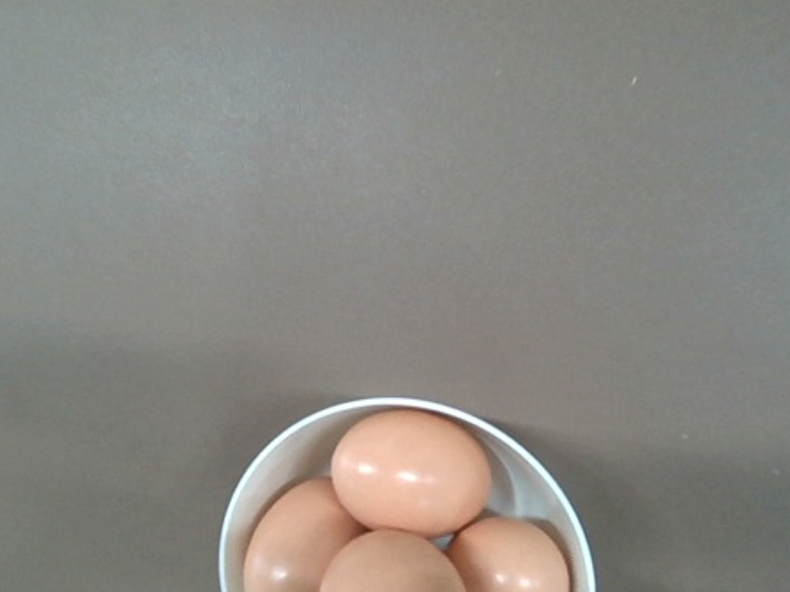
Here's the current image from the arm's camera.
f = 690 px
(1) how wide the topmost egg @ (409, 469) is? Answer in cm. Round it.
Solution: 5cm.
(2) How far apart are the orange-brown egg @ (511, 566) and the topmost egg @ (409, 469) in real space, point to point? Answer in cm. Round it.
Solution: 4cm.
(3) How much distance separates the camera from the topmost egg @ (409, 469)? Answer in cm. Round it.
Solution: 20cm.
(4) So how far away from us is the orange-brown egg @ (511, 566) in this picture? Answer in cm. Round it.
Solution: 20cm.
